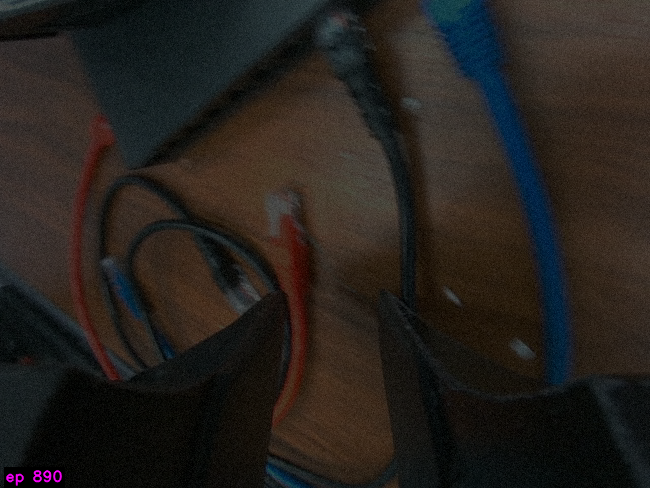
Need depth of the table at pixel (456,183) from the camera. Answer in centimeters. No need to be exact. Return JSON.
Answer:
{"value_cm": 13}
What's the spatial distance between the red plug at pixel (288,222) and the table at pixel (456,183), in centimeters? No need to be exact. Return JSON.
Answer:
{"value_cm": 7}
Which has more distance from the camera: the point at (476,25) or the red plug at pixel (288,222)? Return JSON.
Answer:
{"value": "red plug at pixel (288,222)"}
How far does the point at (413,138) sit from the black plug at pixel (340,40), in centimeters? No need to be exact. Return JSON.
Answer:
{"value_cm": 4}
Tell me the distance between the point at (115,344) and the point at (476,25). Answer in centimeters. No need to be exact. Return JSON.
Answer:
{"value_cm": 32}
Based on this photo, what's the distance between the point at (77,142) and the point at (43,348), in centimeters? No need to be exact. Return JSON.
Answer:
{"value_cm": 23}
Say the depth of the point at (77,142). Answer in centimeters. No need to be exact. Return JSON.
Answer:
{"value_cm": 24}
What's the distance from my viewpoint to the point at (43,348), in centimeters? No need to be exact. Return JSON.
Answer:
{"value_cm": 37}
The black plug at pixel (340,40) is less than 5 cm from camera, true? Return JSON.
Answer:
{"value": false}
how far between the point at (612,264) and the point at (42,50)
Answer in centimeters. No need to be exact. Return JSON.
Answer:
{"value_cm": 30}
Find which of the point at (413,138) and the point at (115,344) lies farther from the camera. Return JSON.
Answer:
{"value": "point at (115,344)"}
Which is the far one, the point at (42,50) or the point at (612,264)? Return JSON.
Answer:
{"value": "point at (42,50)"}
